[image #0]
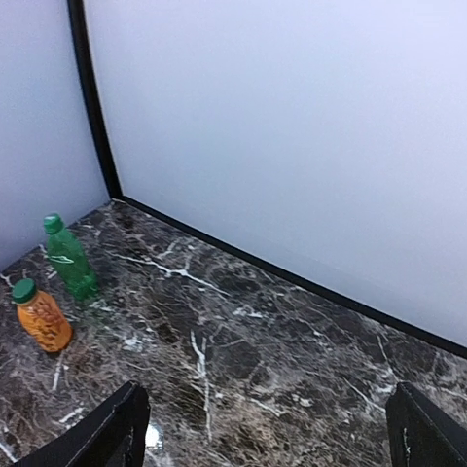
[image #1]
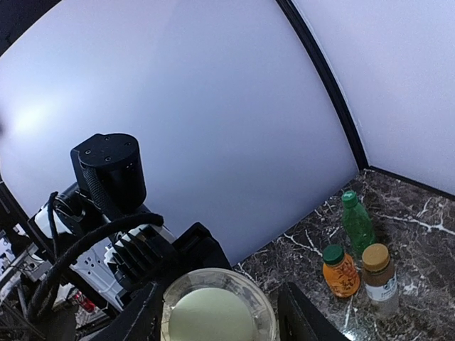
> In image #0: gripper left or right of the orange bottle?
right
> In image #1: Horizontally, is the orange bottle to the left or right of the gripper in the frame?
right
